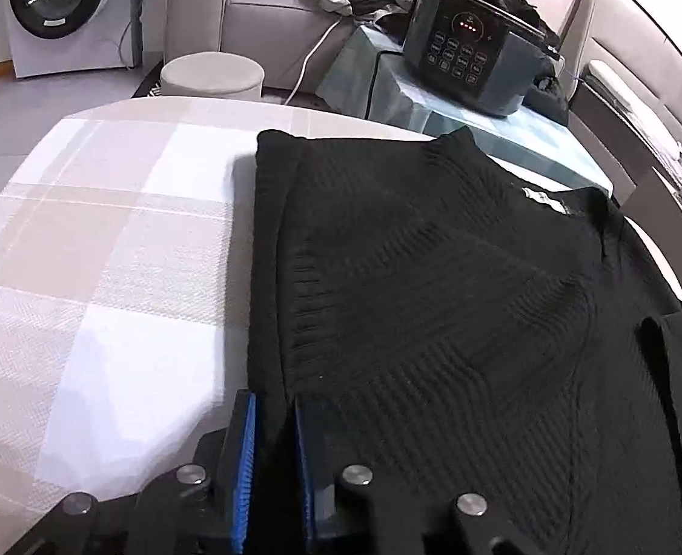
**Question:** Work out how far point [374, 284] is from the camera's viewpoint.
a: 167mm b: 108mm
**Answer:** a: 167mm

**Question:** Estimate the camera's range to point [134, 62].
a: 3041mm b: 1911mm c: 4840mm d: 1201mm
**Answer:** d: 1201mm

**Question:** Could you estimate how far point [527, 64] is from the camera?
a: 806mm b: 558mm
**Answer:** b: 558mm

**Question:** Compare point [386, 140] with point [123, 43]: which one is closer to the camera?
a: point [386, 140] b: point [123, 43]
**Answer:** a: point [386, 140]

**Question:** Distance from point [123, 43] to point [8, 501]?
a: 2890mm b: 5037mm c: 1659mm d: 8777mm
**Answer:** c: 1659mm

**Question:** Point [284, 87] — depth?
a: 7020mm b: 2077mm c: 1130mm d: 3819mm
**Answer:** c: 1130mm

**Question:** Please report the distance between the lens and point [8, 501].
a: 287mm b: 74mm c: 145mm d: 37mm
**Answer:** b: 74mm

